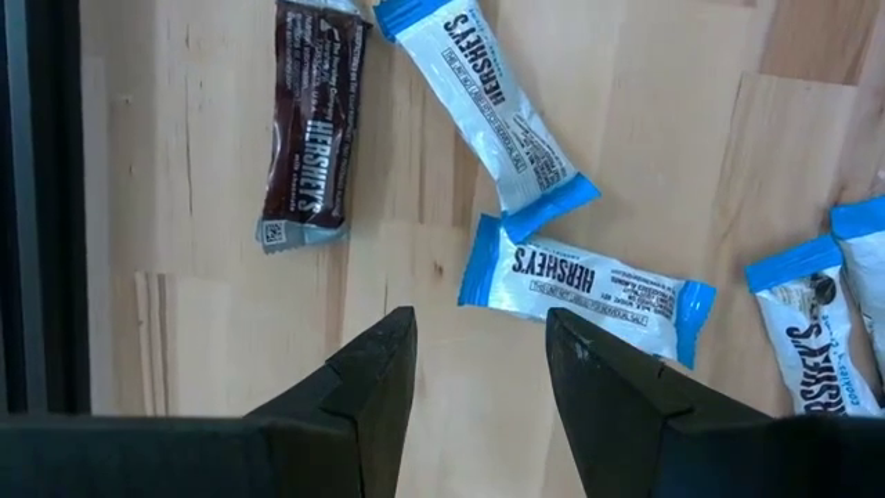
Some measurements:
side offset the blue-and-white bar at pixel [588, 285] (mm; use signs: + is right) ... +40
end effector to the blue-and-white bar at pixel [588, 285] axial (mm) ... 47
